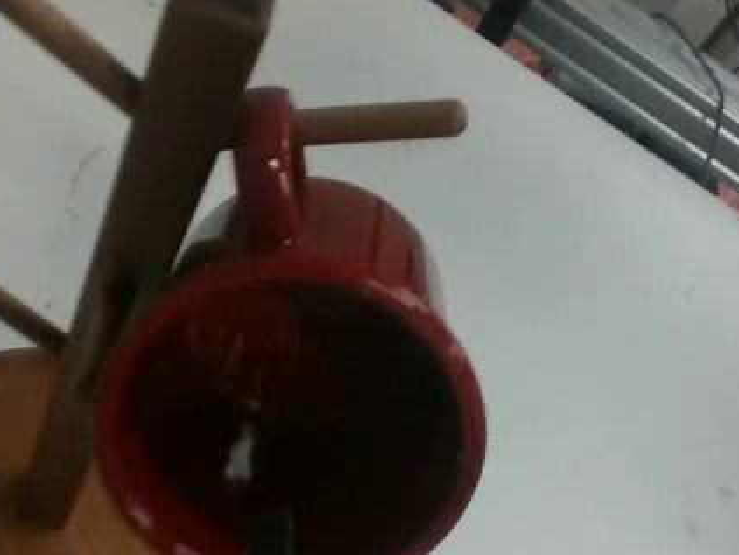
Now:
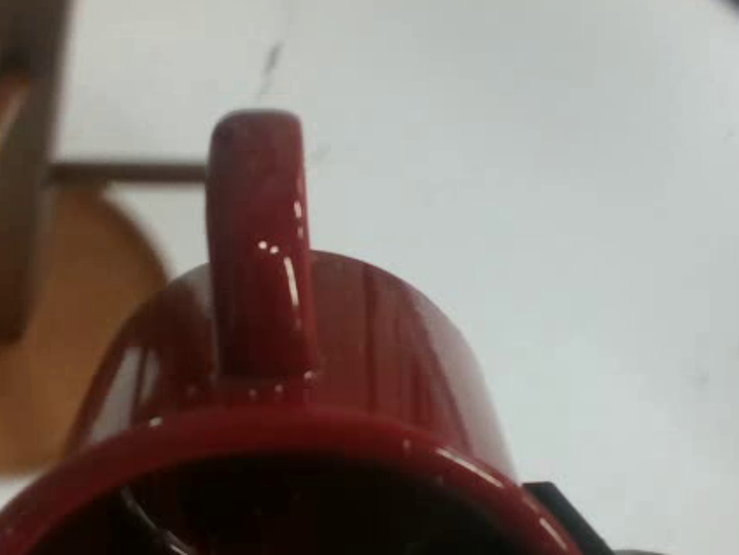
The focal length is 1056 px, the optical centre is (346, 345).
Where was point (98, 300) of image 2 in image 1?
hidden
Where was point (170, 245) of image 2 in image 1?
hidden
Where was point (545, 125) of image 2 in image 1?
[525, 295]
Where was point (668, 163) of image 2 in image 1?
[638, 324]
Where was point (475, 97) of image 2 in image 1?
[460, 274]
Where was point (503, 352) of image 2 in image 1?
[510, 512]
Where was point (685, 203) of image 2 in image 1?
[658, 360]
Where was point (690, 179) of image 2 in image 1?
[660, 337]
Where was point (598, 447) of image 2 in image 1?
out of view
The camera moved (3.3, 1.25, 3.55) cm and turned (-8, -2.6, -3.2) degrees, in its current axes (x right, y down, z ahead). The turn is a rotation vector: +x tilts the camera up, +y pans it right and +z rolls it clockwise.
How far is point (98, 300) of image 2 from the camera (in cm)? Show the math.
In image 1: hidden, so can't triangulate
Depth by eye ≈ 45.9 cm
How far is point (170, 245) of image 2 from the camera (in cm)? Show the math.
In image 1: hidden, so can't triangulate
Depth by eye ≈ 49.5 cm
